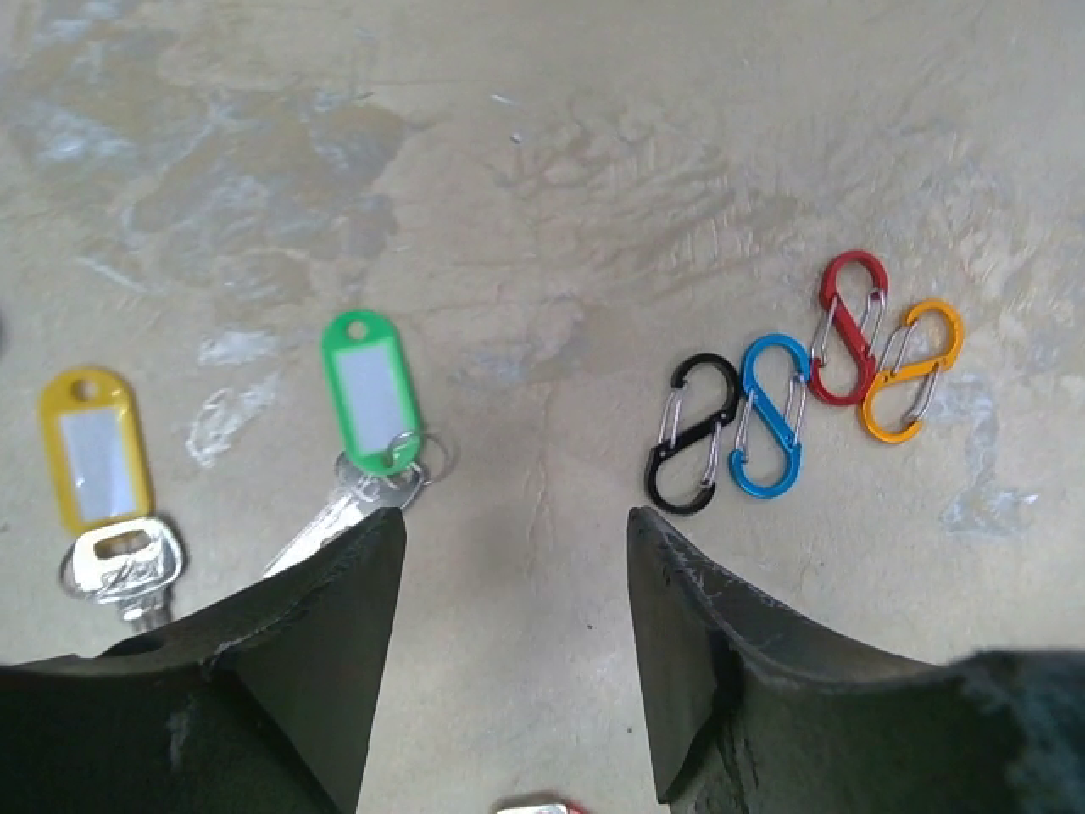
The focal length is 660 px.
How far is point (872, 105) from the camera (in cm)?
22.1
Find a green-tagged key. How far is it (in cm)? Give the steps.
Position in the image: (367, 372)
Endpoints: (352, 312), (392, 474)
Apparent size = sqrt((392 - 352)**2 + (474 - 312)**2) = 167 px
Real size ~ 4.8 cm
Distance from the camera = focal length * real size / apparent size = 660 * 4.8 / 167 = 19.0 cm
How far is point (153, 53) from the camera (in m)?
0.186
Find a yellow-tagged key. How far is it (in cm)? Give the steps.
Position in the image: (89, 407)
Endpoints: (78, 369), (109, 522)
Apparent size = sqrt((109 - 78)**2 + (522 - 369)**2) = 156 px
Real size ~ 4.3 cm
Distance from the camera = focal length * real size / apparent size = 660 * 4.3 / 156 = 18.2 cm
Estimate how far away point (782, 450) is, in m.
0.211
